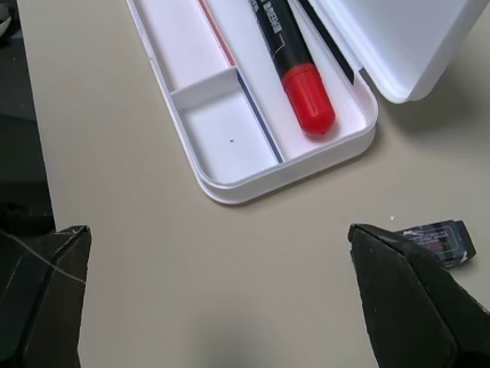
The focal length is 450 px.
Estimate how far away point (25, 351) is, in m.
0.077
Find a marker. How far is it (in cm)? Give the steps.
Pixel: (292, 61)
Opposite edges: (268, 46), (300, 32)
Size in pixels = √((300 − 268)² + (46 − 32)²) = 35 px
Actual size ≈ 1.7 cm
Distance from the camera = focal length × actual size / size in pixels = 450 × 1.7 / 35 = 21.9 cm
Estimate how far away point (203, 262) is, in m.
0.201
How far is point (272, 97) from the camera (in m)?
0.222
